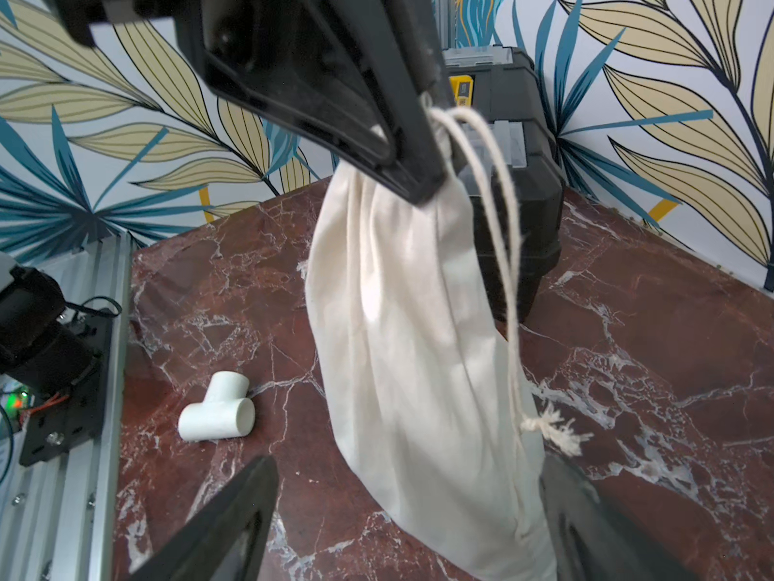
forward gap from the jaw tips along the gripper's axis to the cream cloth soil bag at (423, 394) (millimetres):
30
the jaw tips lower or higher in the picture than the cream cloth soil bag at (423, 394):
lower
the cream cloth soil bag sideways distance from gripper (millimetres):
right: 5
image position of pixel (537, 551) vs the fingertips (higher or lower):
lower
